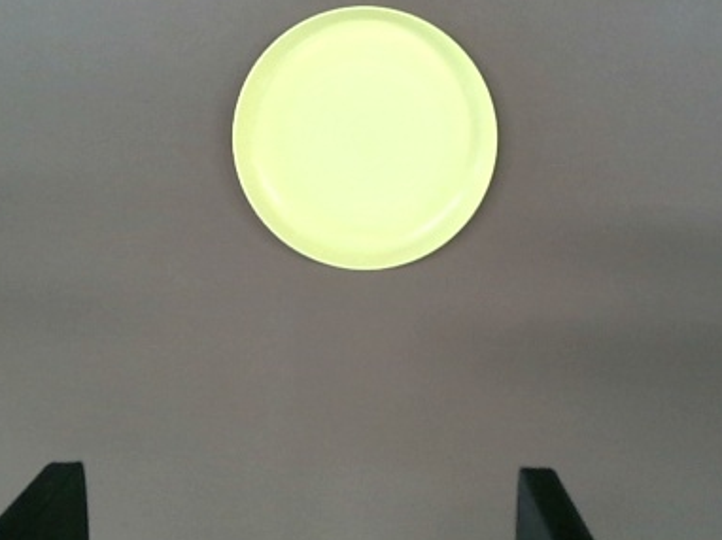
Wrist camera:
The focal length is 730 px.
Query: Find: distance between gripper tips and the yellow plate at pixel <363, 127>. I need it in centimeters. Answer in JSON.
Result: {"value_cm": 38.3}
